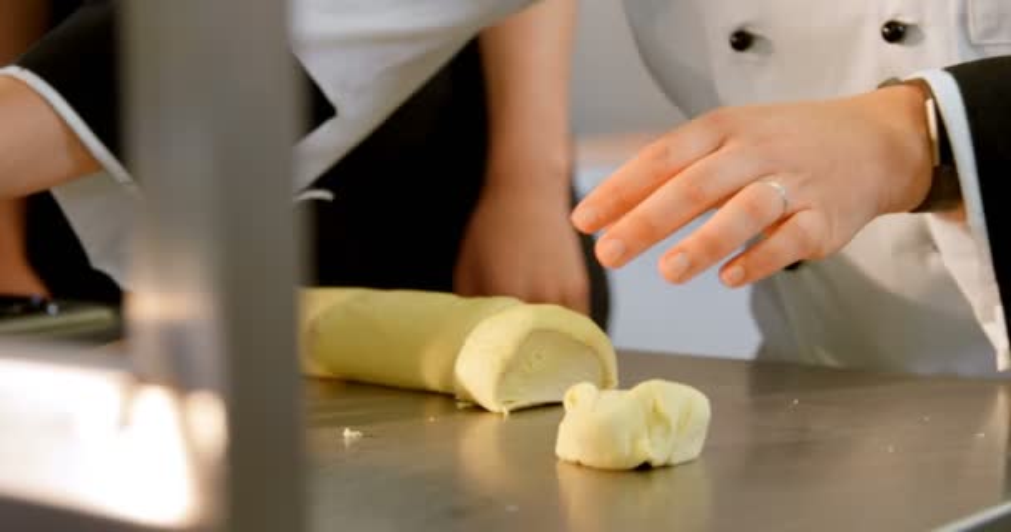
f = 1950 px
- Quick question, how long is the dough cut end @ (632, 426)? Use inches. Reply in plain English.
- Roughly 2.8 inches at its longest.
